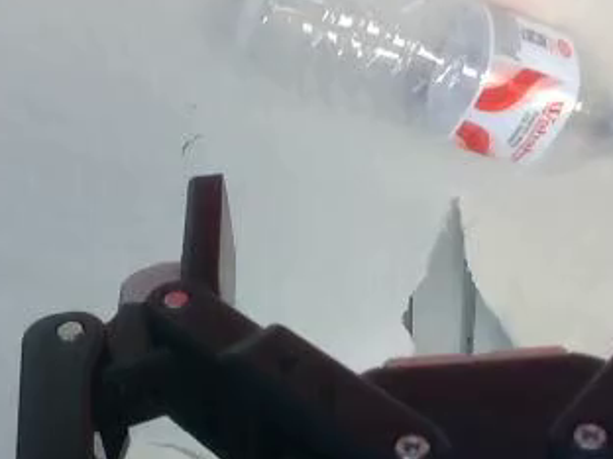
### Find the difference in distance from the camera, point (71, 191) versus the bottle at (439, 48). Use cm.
11.8 centimetres.

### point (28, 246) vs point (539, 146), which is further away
Point (28, 246).

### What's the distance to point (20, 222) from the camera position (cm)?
70.4 centimetres.

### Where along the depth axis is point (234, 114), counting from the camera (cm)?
64.9 centimetres.

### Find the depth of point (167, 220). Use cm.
70.3 centimetres.

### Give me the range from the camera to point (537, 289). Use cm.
73.6 centimetres.

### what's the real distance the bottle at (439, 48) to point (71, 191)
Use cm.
23.7 centimetres.

